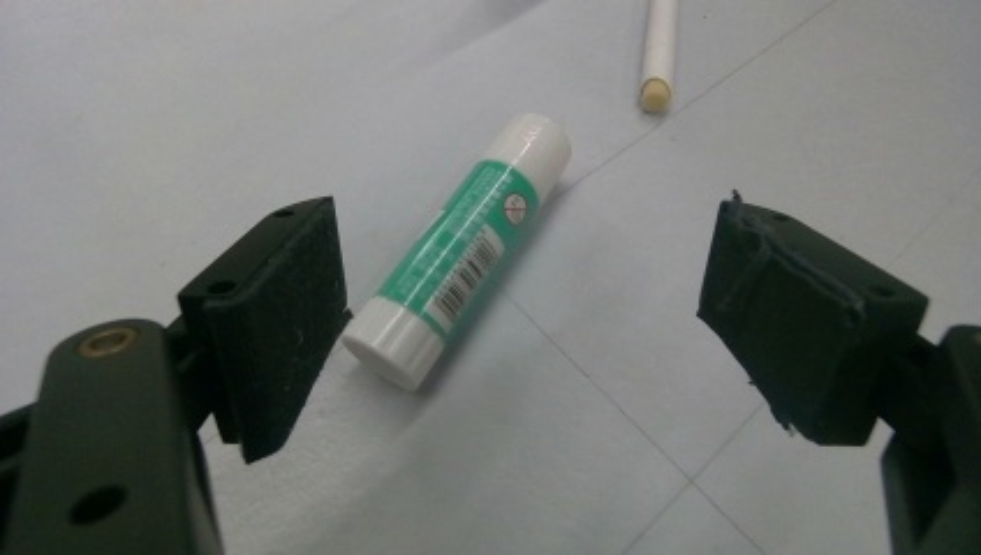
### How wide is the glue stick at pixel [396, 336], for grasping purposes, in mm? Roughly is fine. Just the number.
22

